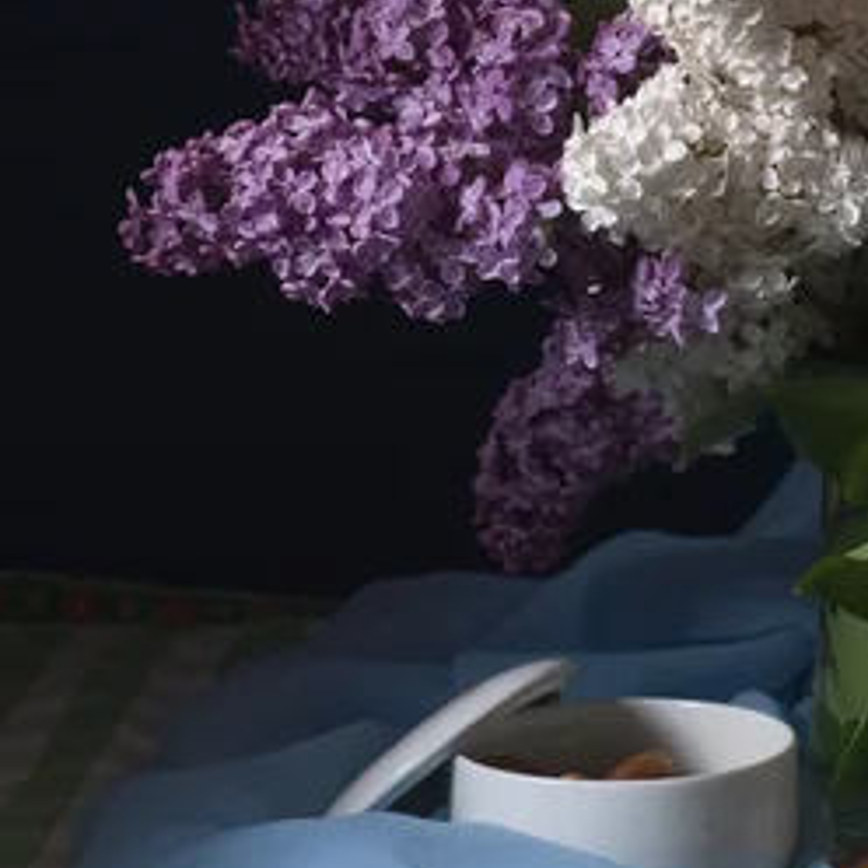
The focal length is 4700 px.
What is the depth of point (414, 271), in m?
1.555
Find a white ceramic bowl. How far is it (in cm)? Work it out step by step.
Position in the image: (652, 813)
Opposite edges: (453, 761), (796, 810)
Span in pixels = √((796 - 453)² + (810 - 761)²) = 346 px
Physical span ≈ 11.8 cm
Depth = focal length × physical span / span in pixels = 4700 × 11.8 / 346 = 160.3 cm
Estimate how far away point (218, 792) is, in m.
1.695
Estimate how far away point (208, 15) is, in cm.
207.7
